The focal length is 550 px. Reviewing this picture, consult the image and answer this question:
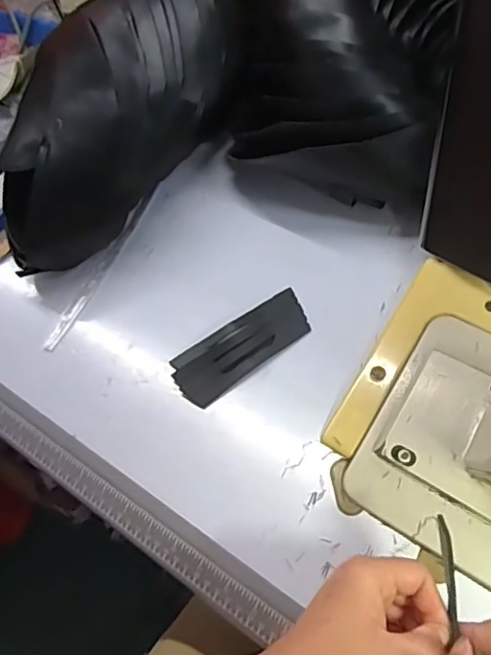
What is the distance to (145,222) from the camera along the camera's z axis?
0.600m

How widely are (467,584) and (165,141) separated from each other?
0.459 meters

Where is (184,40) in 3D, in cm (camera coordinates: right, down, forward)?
(-6.0, -28.4, 53.6)

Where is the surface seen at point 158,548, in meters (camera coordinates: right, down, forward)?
(-0.067, 0.172, 0.447)

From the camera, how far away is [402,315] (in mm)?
485

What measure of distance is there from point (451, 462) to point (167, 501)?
0.728 ft

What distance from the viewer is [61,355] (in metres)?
0.529

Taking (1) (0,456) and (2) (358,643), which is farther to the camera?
(1) (0,456)

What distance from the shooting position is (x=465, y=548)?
1.326 feet

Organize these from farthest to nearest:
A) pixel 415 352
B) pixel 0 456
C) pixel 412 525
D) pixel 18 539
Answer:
1. pixel 18 539
2. pixel 0 456
3. pixel 415 352
4. pixel 412 525

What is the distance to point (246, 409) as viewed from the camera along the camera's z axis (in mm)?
481

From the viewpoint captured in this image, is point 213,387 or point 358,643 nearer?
point 358,643

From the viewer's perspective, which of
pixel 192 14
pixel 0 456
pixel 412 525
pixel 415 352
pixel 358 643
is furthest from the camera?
pixel 0 456

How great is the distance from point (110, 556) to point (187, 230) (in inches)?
41.62

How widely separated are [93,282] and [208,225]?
0.432 feet

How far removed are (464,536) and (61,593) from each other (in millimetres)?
1180

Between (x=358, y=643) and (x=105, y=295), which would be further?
(x=105, y=295)

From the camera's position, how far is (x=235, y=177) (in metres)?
0.623

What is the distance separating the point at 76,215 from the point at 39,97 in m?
0.114

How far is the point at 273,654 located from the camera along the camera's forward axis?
1.015ft

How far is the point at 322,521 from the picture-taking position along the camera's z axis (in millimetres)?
426

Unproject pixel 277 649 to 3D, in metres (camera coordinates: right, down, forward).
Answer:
(0.018, 0.176, 0.311)

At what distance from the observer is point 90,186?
1.716ft
